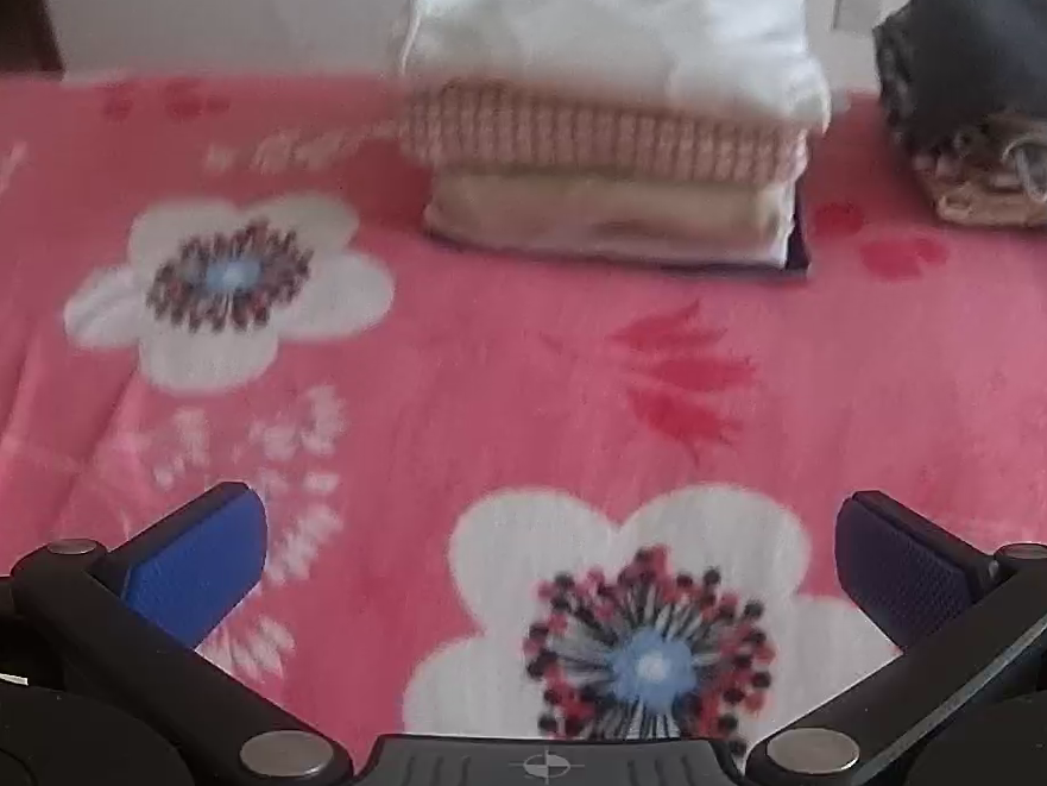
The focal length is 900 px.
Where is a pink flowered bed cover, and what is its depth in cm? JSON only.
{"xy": [549, 494], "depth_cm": 48.8}
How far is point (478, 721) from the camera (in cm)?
38.3
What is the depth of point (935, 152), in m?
0.622
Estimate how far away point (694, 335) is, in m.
0.586
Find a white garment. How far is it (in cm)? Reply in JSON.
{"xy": [616, 32], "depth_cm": 56.2}
